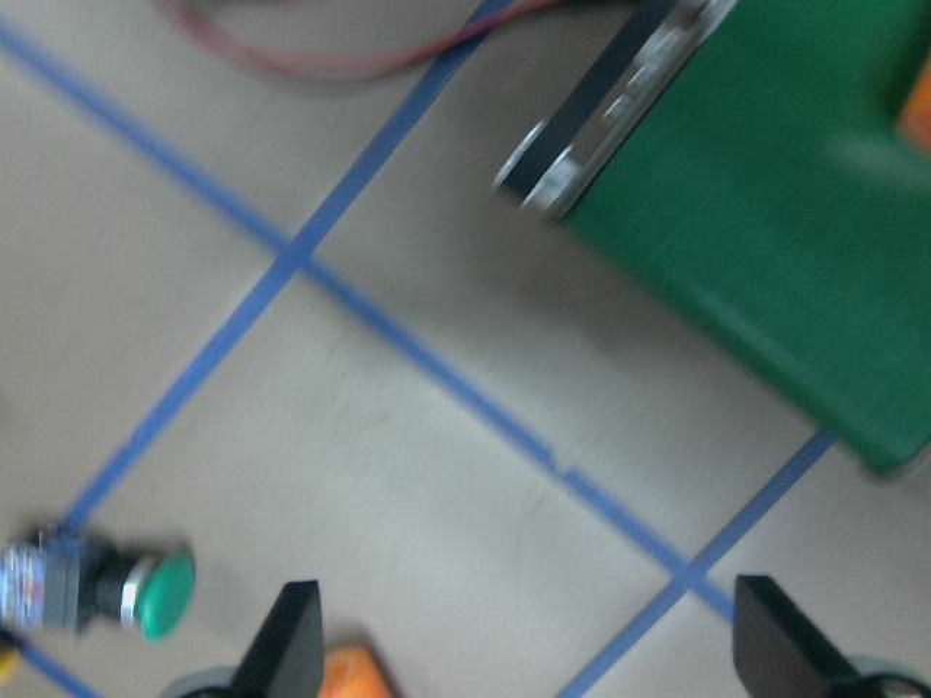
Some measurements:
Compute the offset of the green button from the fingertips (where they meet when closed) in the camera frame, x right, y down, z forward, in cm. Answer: (-14.5, 4.8, 13.5)
